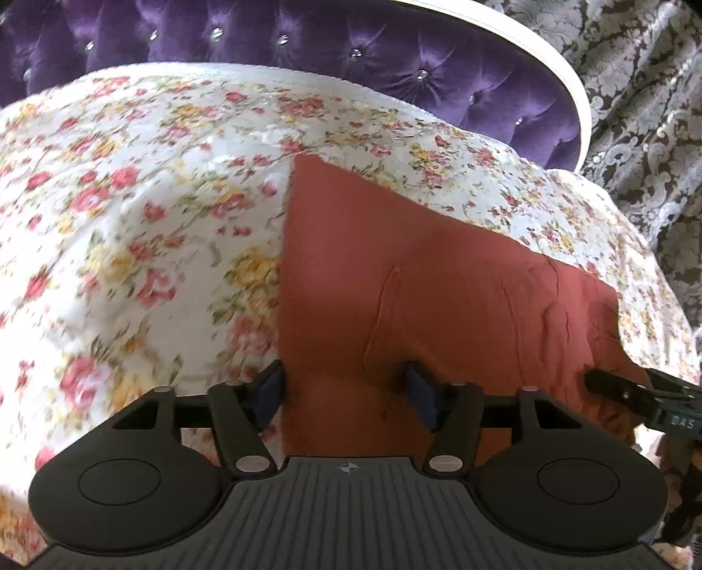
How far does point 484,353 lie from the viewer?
0.165m

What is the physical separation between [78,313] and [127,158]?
137 millimetres

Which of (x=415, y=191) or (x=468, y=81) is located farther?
(x=468, y=81)

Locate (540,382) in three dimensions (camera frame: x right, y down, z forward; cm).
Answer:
(11.6, 5.3, 16.7)

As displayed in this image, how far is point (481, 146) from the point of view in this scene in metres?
0.397

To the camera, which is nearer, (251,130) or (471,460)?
(471,460)

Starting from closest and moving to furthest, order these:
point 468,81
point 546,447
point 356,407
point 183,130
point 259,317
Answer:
1. point 546,447
2. point 356,407
3. point 259,317
4. point 183,130
5. point 468,81

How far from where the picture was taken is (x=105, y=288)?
140 mm

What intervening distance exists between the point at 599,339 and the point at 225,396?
0.266 meters

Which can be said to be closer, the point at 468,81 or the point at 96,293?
the point at 96,293

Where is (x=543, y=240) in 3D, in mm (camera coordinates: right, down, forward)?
(212, -57, 307)

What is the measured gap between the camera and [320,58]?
1.142 feet

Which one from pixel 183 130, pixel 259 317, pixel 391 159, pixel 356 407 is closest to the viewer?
pixel 356 407

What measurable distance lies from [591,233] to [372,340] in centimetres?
43.5

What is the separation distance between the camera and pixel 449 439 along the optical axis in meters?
0.069

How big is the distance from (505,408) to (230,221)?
0.177 metres

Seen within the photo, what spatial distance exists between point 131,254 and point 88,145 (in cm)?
14.7

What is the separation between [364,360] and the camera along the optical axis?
0.477 feet

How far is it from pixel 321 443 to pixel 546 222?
36.0 centimetres

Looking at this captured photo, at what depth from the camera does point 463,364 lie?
158 mm

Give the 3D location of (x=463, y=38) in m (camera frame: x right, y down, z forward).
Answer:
(0.160, -0.352, 0.329)

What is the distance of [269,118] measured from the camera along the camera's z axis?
27.1 cm

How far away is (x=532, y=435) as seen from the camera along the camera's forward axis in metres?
0.065
